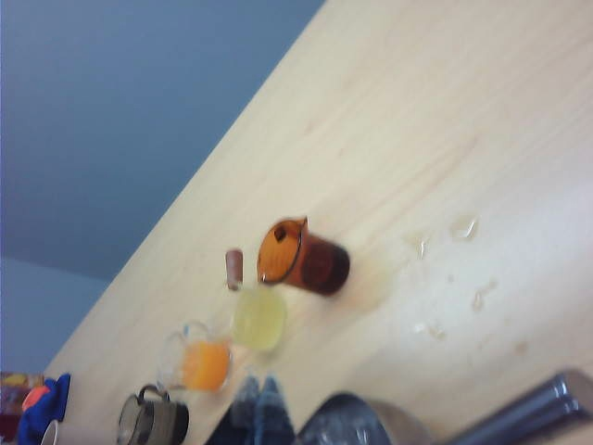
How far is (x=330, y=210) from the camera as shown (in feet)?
1.37

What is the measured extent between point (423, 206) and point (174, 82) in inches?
58.78

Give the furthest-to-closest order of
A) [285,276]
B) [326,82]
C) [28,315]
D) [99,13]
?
1. [28,315]
2. [99,13]
3. [326,82]
4. [285,276]

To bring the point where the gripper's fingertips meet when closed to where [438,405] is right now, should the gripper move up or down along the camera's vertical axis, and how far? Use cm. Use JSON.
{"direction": "down", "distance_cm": 7.7}

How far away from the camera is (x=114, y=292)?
90.0 cm

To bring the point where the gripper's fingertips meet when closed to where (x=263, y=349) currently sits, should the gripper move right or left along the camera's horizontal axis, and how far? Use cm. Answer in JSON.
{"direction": "left", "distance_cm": 2.9}

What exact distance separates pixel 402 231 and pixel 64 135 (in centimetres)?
181.1

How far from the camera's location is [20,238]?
7.691 feet

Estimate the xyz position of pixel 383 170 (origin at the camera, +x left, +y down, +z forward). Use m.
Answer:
(-0.073, -0.046, 0.378)

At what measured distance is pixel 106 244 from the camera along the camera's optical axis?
253.4 cm

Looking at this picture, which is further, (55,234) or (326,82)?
(55,234)

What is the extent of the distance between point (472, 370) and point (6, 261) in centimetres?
283.7

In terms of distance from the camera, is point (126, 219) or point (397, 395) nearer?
point (397, 395)

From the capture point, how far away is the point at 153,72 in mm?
1562

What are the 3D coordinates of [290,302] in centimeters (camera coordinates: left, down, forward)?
(1.1, 8.0, 41.6)

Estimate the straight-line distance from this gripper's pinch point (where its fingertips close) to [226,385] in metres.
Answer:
0.39

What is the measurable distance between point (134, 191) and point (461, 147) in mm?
1959

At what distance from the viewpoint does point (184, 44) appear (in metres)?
1.49

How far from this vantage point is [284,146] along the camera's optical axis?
537mm

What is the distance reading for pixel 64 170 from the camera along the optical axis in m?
2.01

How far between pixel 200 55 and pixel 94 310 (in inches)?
38.64

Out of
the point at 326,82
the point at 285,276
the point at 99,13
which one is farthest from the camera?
the point at 99,13

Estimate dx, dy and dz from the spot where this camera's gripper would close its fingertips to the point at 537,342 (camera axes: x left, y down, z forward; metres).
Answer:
(-0.138, 0.029, 0.136)

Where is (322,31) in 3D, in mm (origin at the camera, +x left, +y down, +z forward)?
(-28, -253, 566)

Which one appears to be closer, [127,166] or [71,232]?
[127,166]

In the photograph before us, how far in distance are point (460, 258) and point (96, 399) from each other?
0.74m

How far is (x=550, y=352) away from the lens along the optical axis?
0.23 meters
